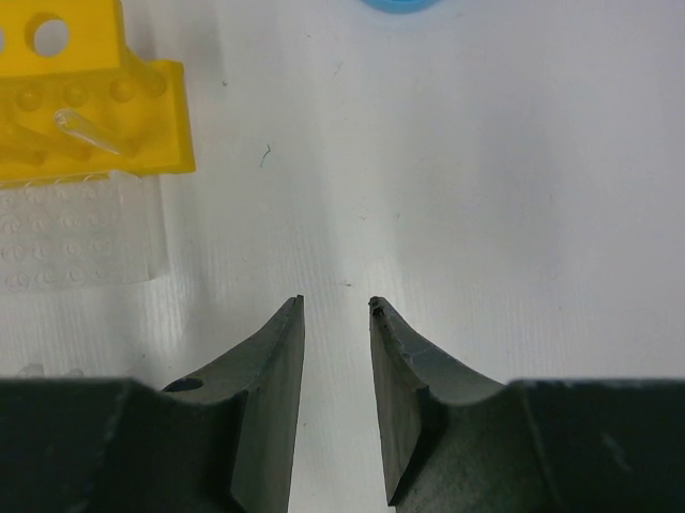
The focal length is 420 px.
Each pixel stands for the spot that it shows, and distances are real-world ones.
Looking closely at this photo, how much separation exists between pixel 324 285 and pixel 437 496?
0.25 meters

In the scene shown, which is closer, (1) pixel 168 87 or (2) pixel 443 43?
(1) pixel 168 87

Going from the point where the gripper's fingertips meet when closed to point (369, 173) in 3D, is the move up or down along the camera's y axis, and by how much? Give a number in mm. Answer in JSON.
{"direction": "up", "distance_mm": 79}

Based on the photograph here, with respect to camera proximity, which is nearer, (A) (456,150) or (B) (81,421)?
(B) (81,421)

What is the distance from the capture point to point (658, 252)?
12.45 inches

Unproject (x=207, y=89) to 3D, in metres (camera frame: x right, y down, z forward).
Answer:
(-0.098, -0.122, 0.300)

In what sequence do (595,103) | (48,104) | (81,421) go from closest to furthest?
(81,421)
(48,104)
(595,103)

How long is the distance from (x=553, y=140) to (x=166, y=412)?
340mm

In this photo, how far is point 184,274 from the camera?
0.30 meters

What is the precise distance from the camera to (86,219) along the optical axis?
299mm

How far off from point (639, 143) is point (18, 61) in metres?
0.40

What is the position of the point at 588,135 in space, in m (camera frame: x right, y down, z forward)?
(0.185, -0.092, 0.311)

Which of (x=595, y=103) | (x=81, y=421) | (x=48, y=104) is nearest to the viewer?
(x=81, y=421)

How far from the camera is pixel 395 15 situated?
0.996ft

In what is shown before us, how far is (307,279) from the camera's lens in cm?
30.8

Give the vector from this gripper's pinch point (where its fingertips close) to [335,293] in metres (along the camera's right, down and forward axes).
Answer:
(-0.003, 0.009, 0.159)

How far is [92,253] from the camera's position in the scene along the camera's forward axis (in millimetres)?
300

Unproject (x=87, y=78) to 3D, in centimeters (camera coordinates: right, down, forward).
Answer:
(-13.3, -9.3, 21.5)

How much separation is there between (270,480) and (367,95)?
283 mm

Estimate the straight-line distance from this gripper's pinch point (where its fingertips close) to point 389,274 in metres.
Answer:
0.17

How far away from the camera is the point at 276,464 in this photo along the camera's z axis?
7.9 cm

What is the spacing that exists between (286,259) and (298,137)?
89 mm

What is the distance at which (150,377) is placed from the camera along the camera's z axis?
30.6 cm

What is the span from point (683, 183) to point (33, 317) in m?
0.50

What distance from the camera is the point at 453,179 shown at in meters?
0.31

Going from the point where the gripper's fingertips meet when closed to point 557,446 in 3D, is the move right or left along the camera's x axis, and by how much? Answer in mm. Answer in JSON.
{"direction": "right", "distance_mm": 18}
